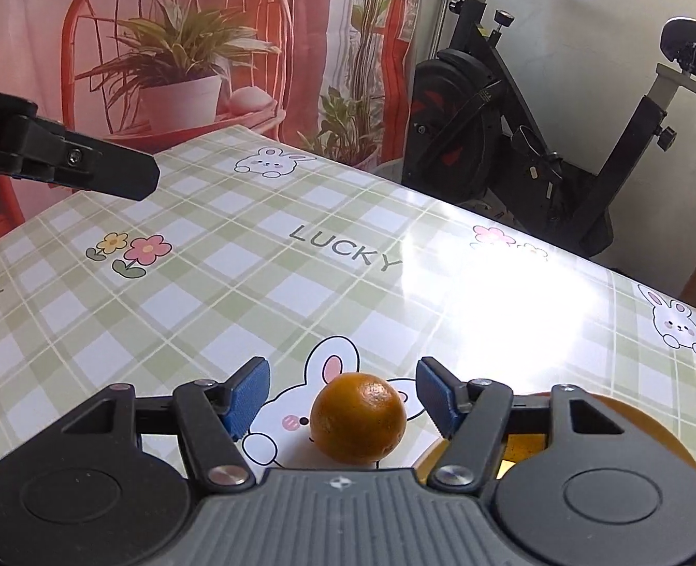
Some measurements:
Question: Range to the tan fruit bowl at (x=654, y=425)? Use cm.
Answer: 15.1 centimeters

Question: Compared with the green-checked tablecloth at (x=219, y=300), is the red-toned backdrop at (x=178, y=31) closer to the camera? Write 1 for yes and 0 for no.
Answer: 0

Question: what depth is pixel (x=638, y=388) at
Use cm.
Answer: 20.3 centimeters

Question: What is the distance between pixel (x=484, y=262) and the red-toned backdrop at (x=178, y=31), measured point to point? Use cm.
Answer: 55.4 centimeters

